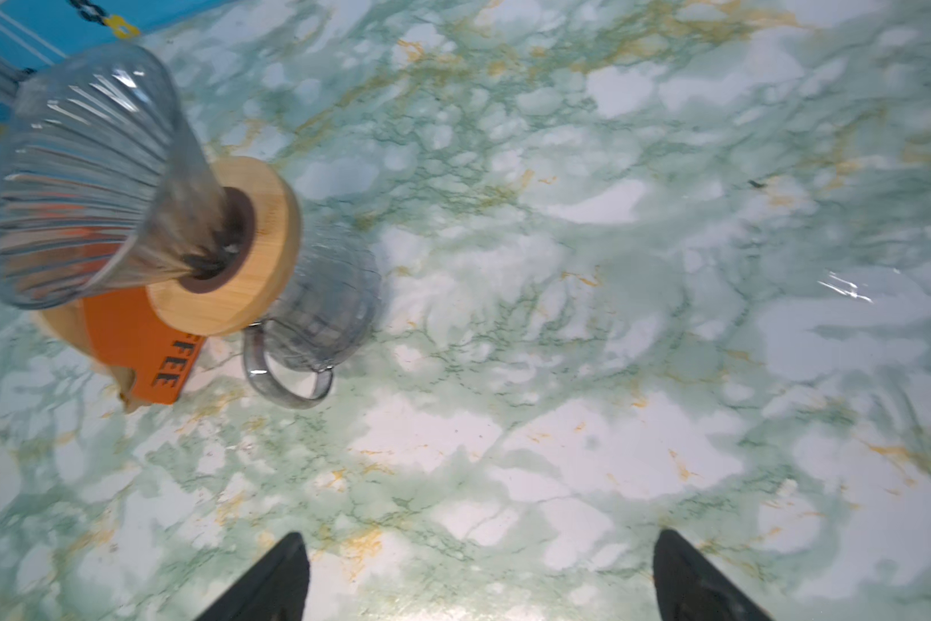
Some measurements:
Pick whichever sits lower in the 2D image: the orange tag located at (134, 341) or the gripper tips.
The gripper tips.

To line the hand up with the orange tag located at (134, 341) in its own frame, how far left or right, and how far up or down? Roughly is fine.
26 cm to the left / 5 cm down.

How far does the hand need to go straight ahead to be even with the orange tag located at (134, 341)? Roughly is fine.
19 cm.

